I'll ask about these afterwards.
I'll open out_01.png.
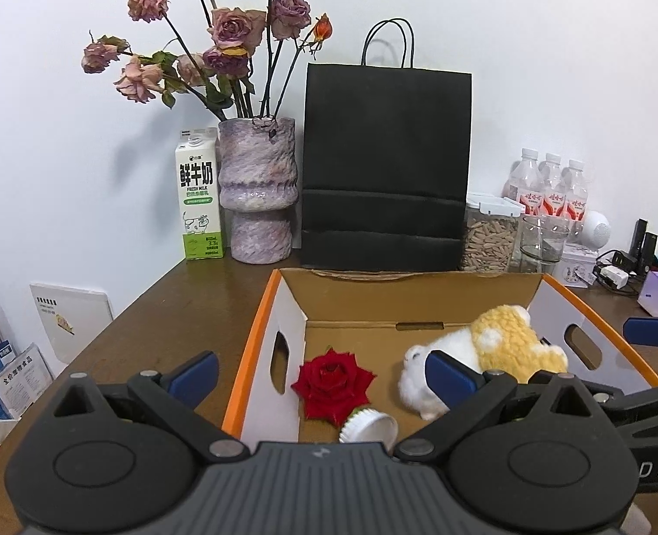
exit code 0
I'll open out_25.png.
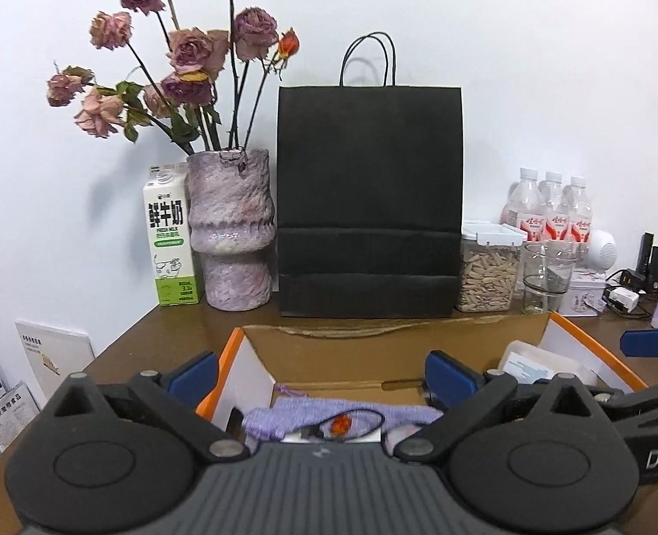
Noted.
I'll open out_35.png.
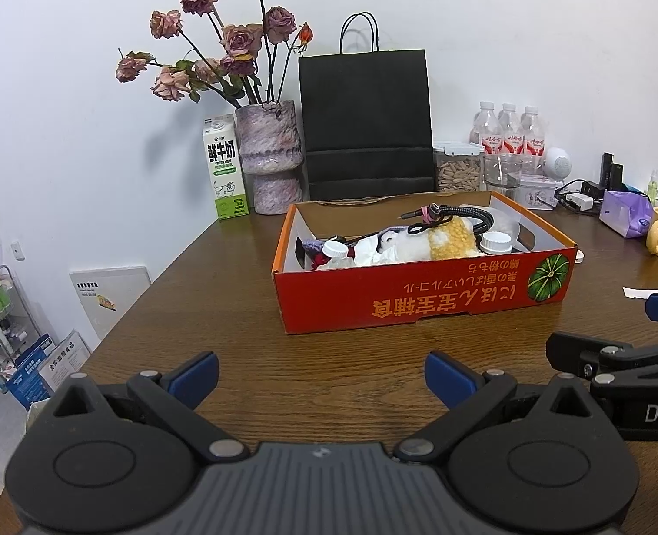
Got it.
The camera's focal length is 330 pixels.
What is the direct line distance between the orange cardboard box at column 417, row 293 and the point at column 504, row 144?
about 54.5cm
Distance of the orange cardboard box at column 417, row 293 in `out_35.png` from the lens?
about 29.5cm
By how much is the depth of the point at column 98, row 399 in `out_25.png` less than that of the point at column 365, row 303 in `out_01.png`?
28.8cm
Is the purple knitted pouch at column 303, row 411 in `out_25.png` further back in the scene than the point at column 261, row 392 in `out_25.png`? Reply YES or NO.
NO
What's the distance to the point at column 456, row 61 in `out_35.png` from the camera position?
about 59.1cm
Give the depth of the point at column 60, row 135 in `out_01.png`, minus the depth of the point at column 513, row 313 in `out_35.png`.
26.9cm
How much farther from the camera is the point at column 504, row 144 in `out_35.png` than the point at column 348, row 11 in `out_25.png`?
18.9cm
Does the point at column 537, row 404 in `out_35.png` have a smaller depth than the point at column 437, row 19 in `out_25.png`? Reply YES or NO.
YES
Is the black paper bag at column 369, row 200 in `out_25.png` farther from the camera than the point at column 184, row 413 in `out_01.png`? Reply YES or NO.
YES
